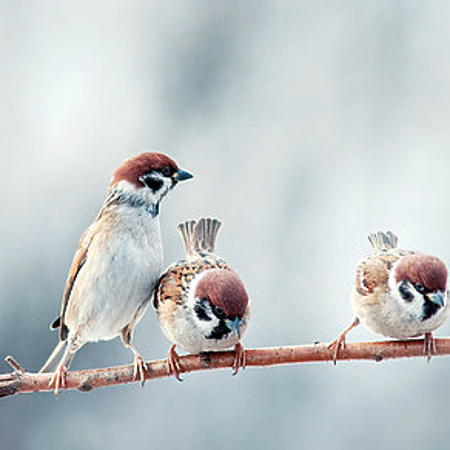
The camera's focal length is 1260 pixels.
Please tell me the depth of the sparrow at (117,261) as seen from the camera. Answer in a sentence.
From the lens, the sparrow at (117,261) is about 63.2 cm away.
Compute the depth of pixel (165,298) in camera coordinates. Answer in a sentence.
The z-distance from the camera to pixel (165,298) is 63.1 cm.
how far away is pixel (94,287) from the camera in this shot
Answer in a sentence.
Pixel (94,287) is at a depth of 62.8 cm.
Find the distance between pixel (113,211) and the sparrow at (117,261). Answer in a sentence.
The segment joining pixel (113,211) and the sparrow at (117,261) has a length of 2.5 cm.
Estimate how far pixel (94,287) lies from pixel (424,262) in the physical scene. Answer in a sentence.
The distance of pixel (424,262) from pixel (94,287) is about 16.5 cm.
Is pixel (424,262) more than 100 cm from where the picture was taken?
No.
Where along the depth axis is pixel (113,211), counting from the camera? Answer in a sentence.
Looking through the camera, pixel (113,211) is about 63.6 cm away.
